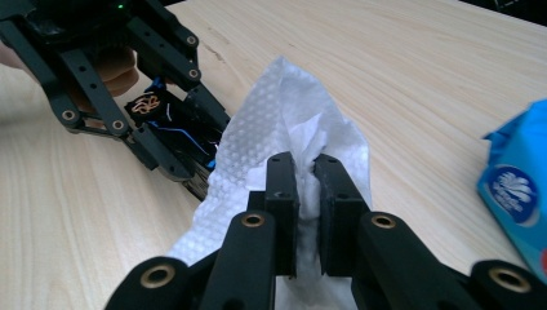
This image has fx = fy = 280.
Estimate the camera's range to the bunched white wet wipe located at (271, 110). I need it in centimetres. 12.4
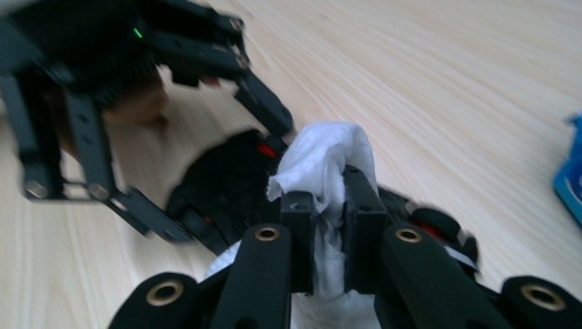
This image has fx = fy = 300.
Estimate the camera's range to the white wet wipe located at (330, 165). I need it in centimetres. 9.2
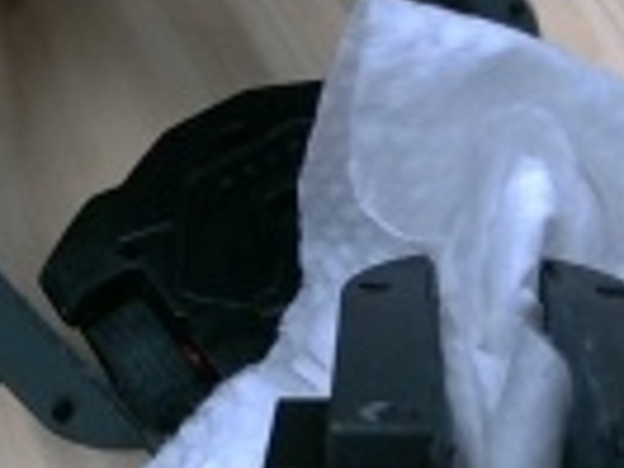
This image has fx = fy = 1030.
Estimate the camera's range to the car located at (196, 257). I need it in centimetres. 13.9
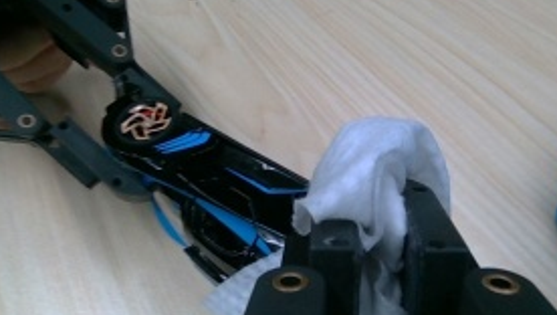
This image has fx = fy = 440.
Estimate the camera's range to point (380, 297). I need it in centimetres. 8.2
